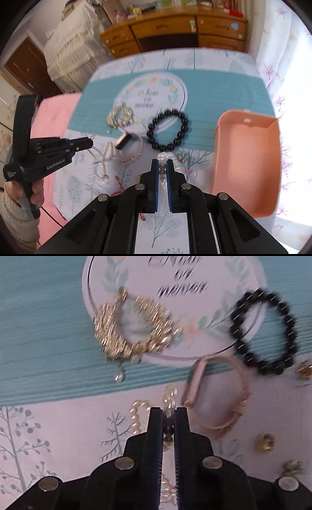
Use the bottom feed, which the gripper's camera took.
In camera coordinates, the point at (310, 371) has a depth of 22.3 centimetres.
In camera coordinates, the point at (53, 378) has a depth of 20.7 centimetres.
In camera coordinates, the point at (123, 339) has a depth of 21.7 centimetres.
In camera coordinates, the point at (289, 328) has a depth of 22.5 centimetres.
